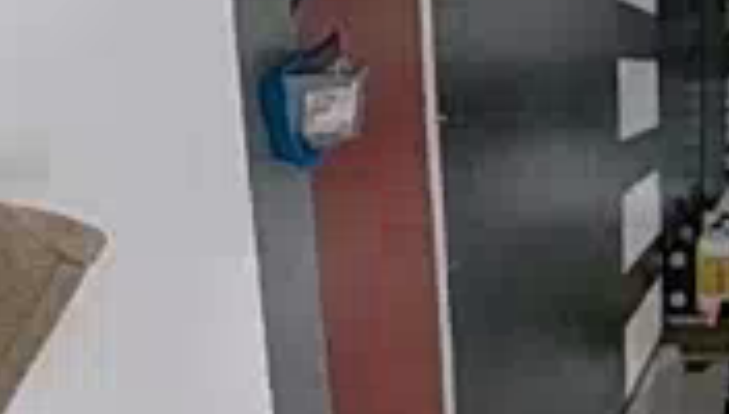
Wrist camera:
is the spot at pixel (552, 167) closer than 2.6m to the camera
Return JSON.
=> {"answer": false}
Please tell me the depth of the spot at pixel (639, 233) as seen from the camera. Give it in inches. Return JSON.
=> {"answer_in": 278.4}
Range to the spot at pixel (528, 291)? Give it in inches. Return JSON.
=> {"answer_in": 164.3}
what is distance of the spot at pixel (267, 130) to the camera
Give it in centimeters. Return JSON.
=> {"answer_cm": 206.7}
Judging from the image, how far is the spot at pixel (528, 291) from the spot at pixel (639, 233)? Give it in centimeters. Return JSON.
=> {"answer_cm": 319.5}
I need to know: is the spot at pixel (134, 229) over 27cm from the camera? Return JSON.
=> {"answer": true}
